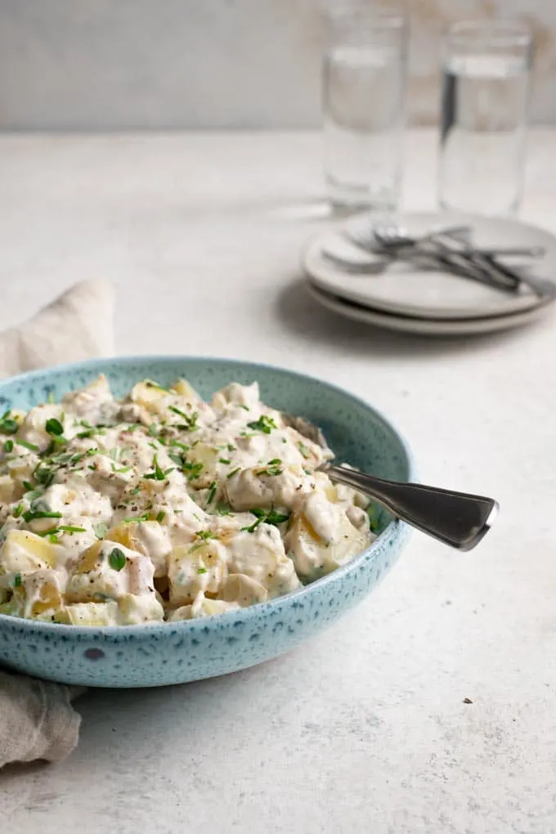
Estimate depth: point column 545, row 567. Report lengths in m.
0.93 m
What's the range from the camera to the glass base at column 359, row 199? Report lengths in m.
1.35 m
what depth is the glass rim at column 488, row 33 at
Report lengths in m.
1.29 m
Give me the depth of the clear drinking glass at column 365, row 107. Report lengths in m.
1.32 m
Point column 544, row 33 or point column 221, row 485, farther from camera?
point column 544, row 33
Is point column 247, row 414 nearer than 0.51 m to the camera or not?
no
Find the real distance, not the image one, between the glass base at column 359, row 199 and the clear drinking glass at column 365, row 107. Report lengths in m.
0.07 m
